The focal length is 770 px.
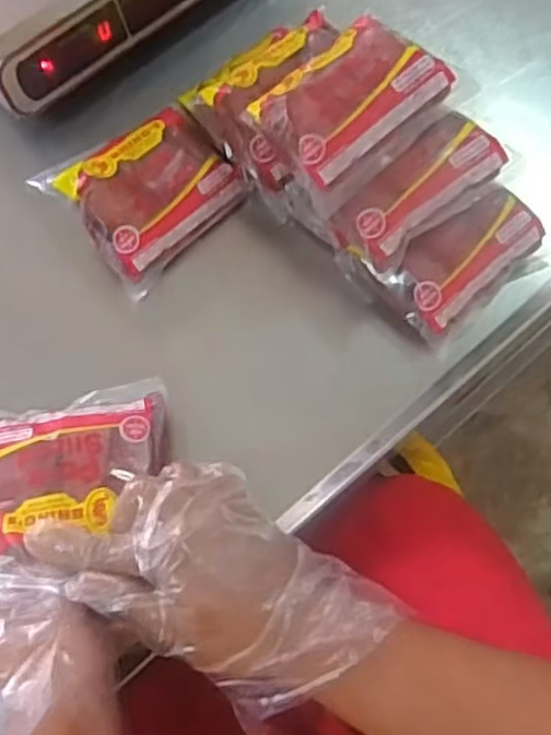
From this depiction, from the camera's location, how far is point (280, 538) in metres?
0.506

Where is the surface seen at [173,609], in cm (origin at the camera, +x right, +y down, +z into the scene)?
(-6.1, 14.4, 46.1)

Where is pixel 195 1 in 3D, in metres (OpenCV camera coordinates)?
(-0.073, -0.332, 0.679)

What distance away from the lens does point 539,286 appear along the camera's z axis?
0.617 m

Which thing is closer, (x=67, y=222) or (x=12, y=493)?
(x=12, y=493)

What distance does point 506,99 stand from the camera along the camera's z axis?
67.3 centimetres

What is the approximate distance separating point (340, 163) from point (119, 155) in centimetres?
18.3

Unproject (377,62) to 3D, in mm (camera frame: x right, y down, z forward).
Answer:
(73, -220, 546)

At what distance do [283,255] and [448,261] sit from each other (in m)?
0.139

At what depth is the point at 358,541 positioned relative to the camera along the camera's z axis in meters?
0.575

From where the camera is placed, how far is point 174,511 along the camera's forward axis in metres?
0.484

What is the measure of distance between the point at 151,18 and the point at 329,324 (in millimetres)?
316

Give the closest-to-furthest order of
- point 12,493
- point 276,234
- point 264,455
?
1. point 12,493
2. point 264,455
3. point 276,234

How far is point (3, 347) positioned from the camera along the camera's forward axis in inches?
23.97

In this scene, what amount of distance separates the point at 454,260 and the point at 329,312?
0.349 feet

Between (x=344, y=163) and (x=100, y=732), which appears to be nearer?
(x=100, y=732)

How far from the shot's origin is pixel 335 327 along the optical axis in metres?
0.620

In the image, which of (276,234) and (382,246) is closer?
(382,246)

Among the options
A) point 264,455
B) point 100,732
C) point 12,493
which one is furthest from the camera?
point 264,455

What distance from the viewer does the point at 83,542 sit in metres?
0.480

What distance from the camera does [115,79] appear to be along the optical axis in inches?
27.61

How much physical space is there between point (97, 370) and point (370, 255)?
0.756 ft

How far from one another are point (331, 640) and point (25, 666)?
0.570 ft
